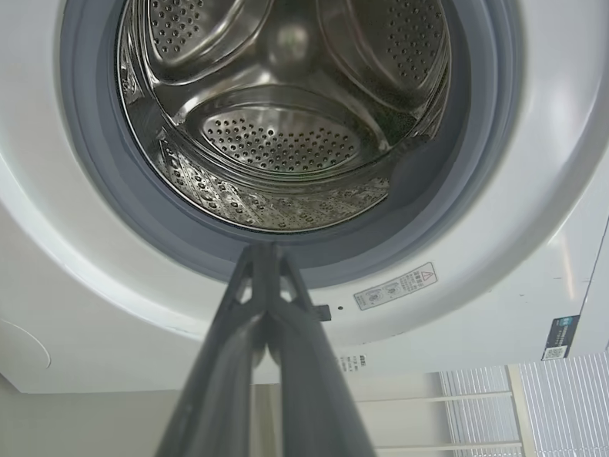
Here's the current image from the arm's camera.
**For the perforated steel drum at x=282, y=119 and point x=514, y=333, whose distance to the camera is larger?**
the perforated steel drum at x=282, y=119

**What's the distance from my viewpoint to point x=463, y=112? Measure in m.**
around 0.294 m

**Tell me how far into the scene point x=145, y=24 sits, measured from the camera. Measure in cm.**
around 59.3 cm

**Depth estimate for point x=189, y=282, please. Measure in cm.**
around 39.4 cm

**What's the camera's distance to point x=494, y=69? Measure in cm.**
around 27.1 cm

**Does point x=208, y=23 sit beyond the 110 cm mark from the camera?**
no

